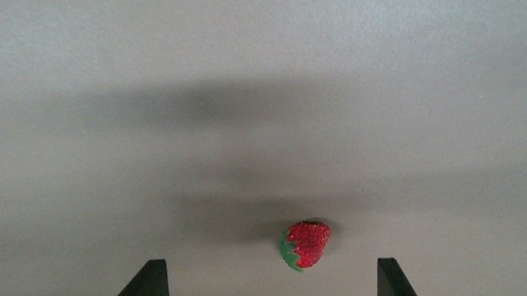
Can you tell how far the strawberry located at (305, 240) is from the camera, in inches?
9.4 inches
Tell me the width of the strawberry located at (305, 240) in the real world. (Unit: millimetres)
30 millimetres
